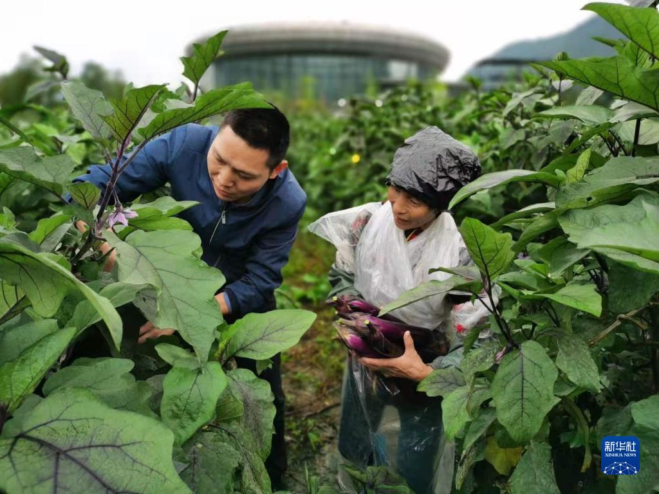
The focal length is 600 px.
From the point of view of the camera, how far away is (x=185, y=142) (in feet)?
6.97

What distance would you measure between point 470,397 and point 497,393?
10 cm

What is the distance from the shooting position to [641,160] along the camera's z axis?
105 cm

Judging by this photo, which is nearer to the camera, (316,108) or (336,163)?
(336,163)

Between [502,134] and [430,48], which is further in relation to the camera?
[430,48]

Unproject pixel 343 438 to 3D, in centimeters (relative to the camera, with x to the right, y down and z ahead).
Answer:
(5, 72, 227)

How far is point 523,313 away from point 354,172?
3916mm

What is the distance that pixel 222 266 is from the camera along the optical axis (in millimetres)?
2295

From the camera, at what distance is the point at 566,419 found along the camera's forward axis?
1430 mm

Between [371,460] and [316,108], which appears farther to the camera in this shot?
[316,108]

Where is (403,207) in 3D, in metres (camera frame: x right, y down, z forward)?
(0.22, -0.12, 1.80)

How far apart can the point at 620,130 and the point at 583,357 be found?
19.4 inches

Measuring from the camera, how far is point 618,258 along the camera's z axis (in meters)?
0.83

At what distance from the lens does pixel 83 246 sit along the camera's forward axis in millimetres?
1092

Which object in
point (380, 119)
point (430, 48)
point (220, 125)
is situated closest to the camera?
point (220, 125)

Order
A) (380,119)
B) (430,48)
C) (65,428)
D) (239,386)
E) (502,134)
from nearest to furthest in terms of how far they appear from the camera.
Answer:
1. (65,428)
2. (239,386)
3. (502,134)
4. (380,119)
5. (430,48)

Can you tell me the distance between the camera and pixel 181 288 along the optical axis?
3.07 ft

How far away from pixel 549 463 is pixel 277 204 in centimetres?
130

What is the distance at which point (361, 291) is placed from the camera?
2.02 m

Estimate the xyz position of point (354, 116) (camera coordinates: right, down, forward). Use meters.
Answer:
(0.21, -1.08, 4.96)

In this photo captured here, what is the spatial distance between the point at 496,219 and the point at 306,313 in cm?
198

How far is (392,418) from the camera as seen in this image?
201 centimetres

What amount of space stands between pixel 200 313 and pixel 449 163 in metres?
1.06
